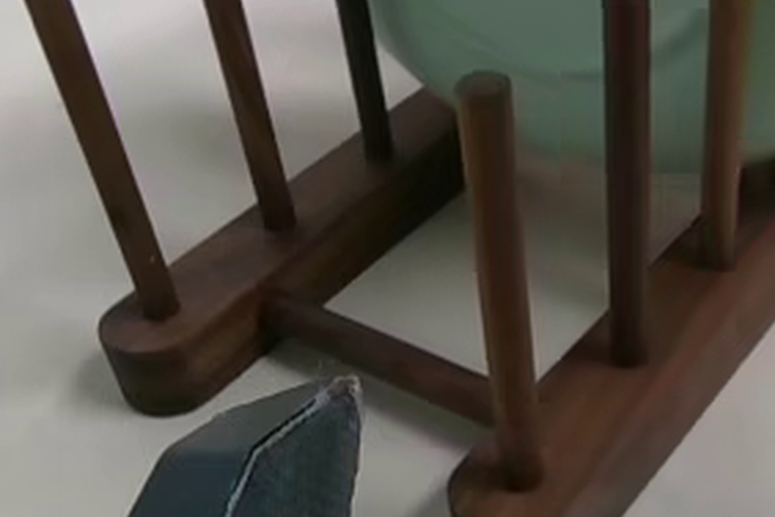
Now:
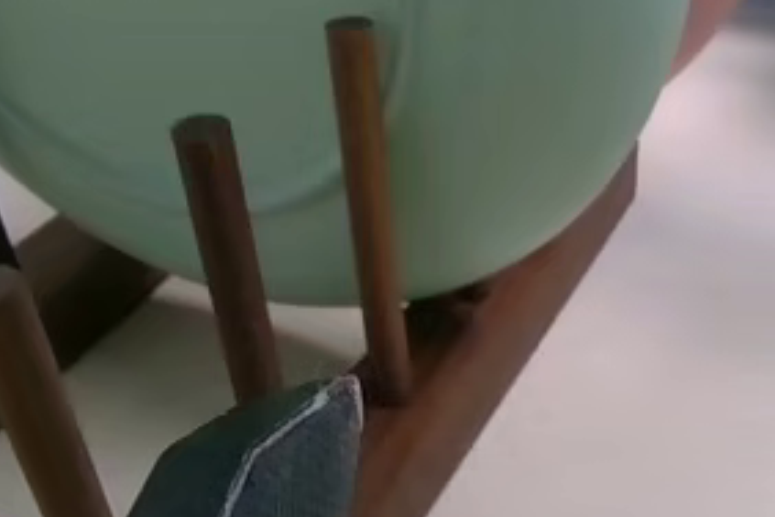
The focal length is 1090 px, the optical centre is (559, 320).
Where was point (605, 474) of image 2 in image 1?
out of view
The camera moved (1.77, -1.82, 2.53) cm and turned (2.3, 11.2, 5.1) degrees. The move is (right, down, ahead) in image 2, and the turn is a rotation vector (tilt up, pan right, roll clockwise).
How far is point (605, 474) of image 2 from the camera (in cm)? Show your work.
In image 1: out of view, so can't triangulate
Depth by eye ≈ 20.9 cm
